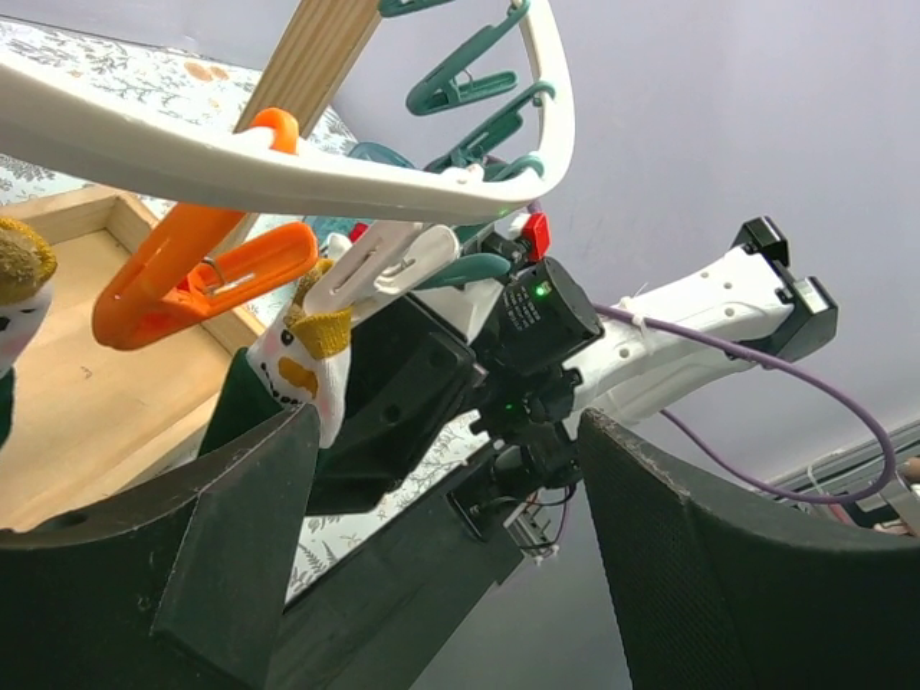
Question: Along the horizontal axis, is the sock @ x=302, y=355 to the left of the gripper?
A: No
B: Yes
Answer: B

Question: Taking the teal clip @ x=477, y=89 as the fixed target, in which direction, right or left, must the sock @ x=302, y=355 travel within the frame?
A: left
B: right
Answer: B

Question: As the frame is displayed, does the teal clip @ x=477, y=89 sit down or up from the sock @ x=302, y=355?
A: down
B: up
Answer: B

